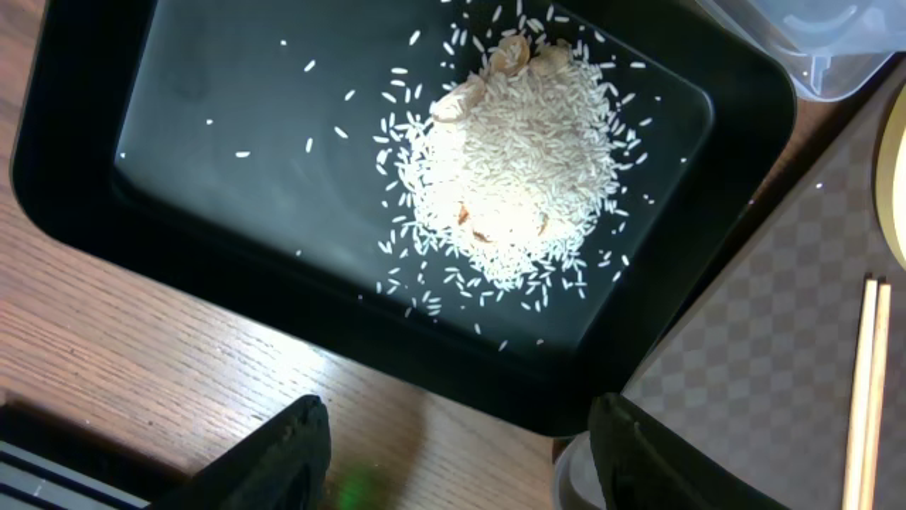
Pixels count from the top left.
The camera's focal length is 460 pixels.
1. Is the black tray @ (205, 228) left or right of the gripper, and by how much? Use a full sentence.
The side-to-side move that centers the gripper on the black tray is 12.2 centimetres to the left.
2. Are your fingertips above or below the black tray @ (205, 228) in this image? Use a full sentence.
The fingertips appear below the black tray @ (205, 228) in the image.
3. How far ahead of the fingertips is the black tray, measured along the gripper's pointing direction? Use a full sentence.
Depth-wise, along the approach, the black tray lies in front of the fingers by 13.6 centimetres.
